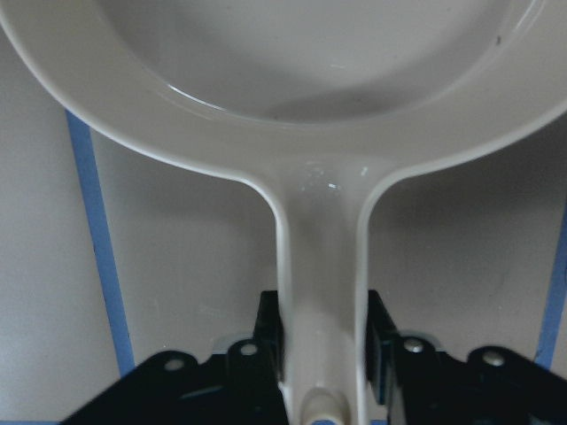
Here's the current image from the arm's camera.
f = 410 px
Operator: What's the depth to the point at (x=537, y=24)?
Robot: about 6.4 in
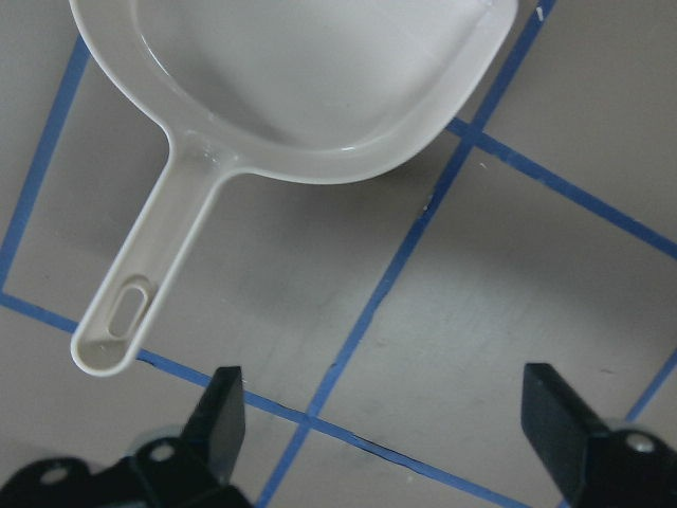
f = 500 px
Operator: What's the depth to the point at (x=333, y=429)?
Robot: about 15.0 in
